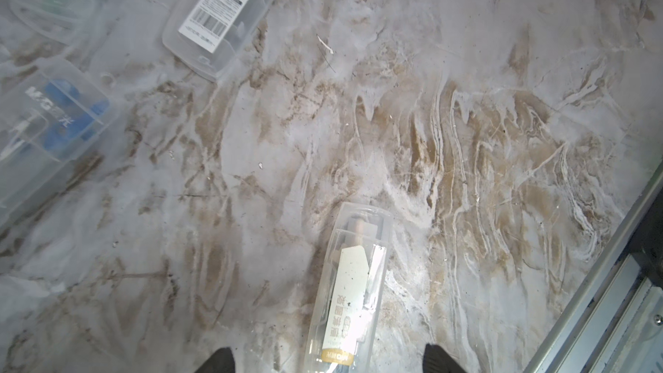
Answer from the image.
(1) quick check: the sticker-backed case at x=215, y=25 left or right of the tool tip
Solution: Left.
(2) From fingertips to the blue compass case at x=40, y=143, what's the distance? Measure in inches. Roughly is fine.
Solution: 8 inches.
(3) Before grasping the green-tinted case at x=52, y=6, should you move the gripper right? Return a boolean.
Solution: False
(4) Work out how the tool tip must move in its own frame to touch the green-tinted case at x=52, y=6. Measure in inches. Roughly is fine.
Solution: 7 inches to the left, 5 inches up and 5 inches forward.
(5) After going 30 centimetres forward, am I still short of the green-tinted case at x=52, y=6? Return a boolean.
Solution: False
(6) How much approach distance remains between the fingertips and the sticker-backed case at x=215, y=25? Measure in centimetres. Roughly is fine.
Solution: 14 centimetres.
